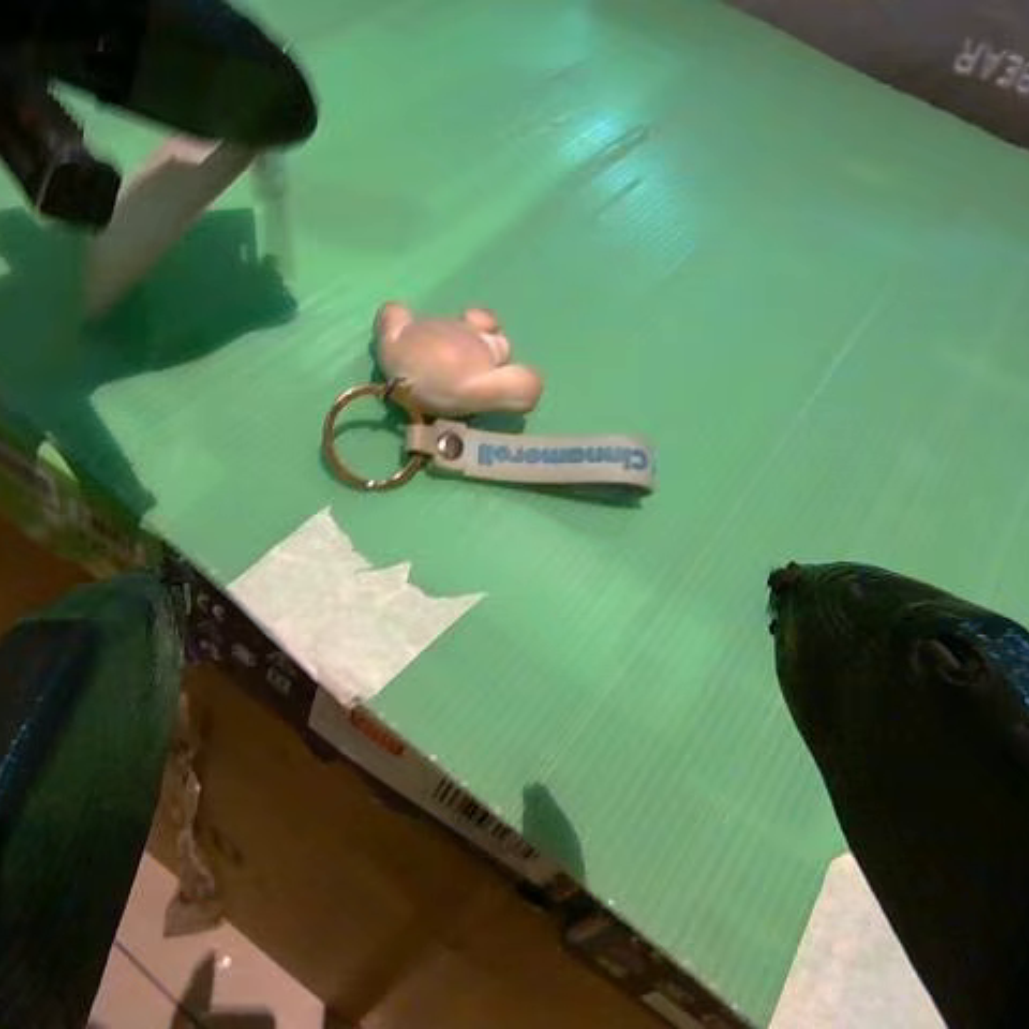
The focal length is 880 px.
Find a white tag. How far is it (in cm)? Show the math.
Pixel: (622, 461)
Opposite edges: (409, 445), (654, 466)
Size in the image = √((654 - 409)² + (466 - 445)²) = 246 px
Physical size ≈ 7.1 cm
Distance = focal length × physical size / size in the image = 880 × 7.1 / 246 = 25.4 cm
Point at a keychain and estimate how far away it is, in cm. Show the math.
Pixel: (446, 365)
Opposite edges: (489, 480), (490, 315)
Size in the image = √((490 - 489)² + (480 - 315)²) = 165 px
Physical size ≈ 4.9 cm
Distance = focal length × physical size / size in the image = 880 × 4.9 / 165 = 26.1 cm
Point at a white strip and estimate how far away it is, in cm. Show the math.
Pixel: (350, 620)
Opposite edges: (294, 534), (415, 655)
Size in the image = √((415 - 294)² + (655 - 534)²) = 171 px
Physical size ≈ 4.7 cm
Distance = focal length × physical size / size in the image = 880 × 4.7 / 171 = 24.2 cm
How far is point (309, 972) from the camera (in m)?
0.646
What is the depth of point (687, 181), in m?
0.387
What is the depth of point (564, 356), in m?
0.297
